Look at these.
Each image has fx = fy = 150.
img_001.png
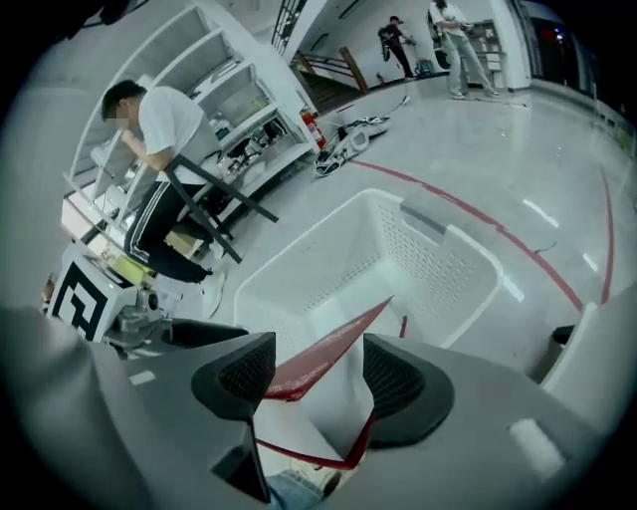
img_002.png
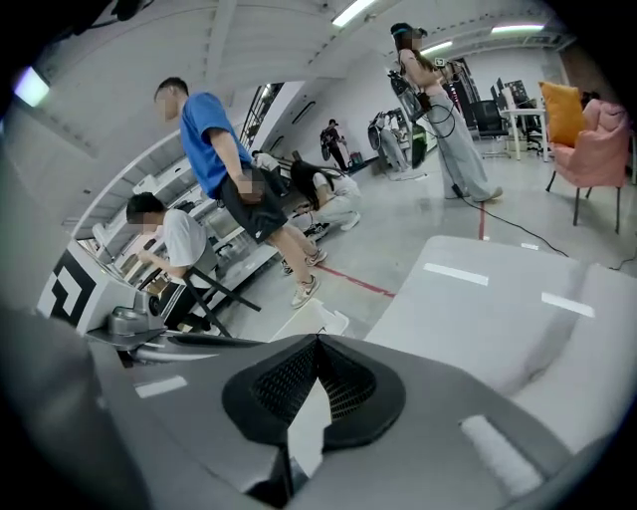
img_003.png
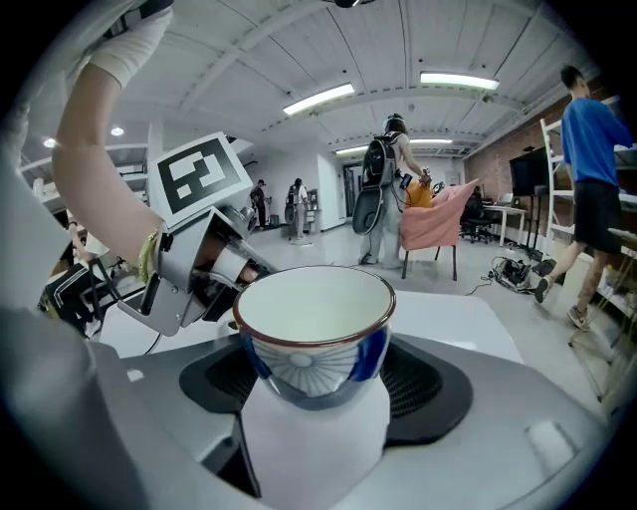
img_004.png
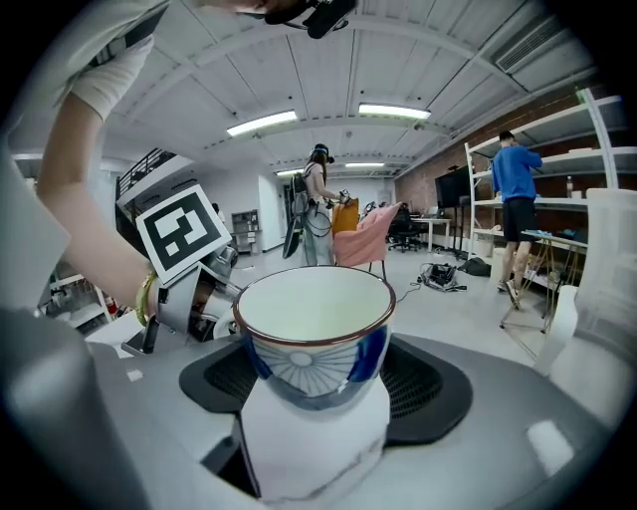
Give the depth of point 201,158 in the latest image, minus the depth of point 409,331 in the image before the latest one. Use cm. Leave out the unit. 252.9
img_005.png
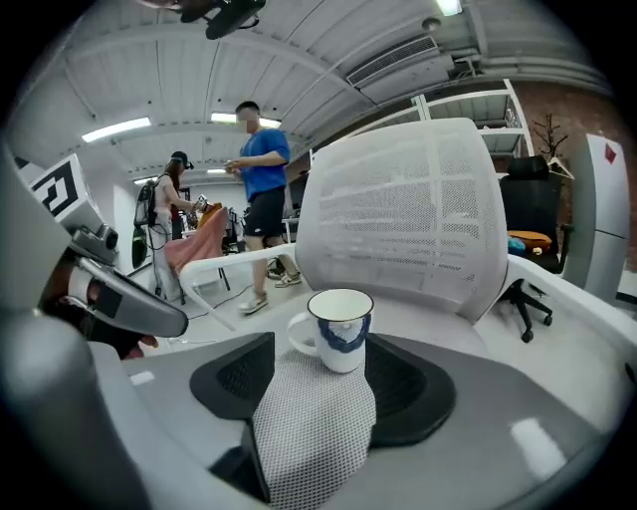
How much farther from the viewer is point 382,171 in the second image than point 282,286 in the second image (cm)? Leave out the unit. 187.5
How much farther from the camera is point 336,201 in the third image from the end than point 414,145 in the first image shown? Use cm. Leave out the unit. 474.4
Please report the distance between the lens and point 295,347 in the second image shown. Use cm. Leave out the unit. 8.5
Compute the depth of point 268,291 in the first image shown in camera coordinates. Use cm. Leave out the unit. 32.4
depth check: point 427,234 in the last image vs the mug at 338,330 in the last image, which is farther point 427,234 in the last image
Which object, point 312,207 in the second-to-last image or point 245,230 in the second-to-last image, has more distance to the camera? point 245,230 in the second-to-last image
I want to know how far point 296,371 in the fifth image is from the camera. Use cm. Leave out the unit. 18.6
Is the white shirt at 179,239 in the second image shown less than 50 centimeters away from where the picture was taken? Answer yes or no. No
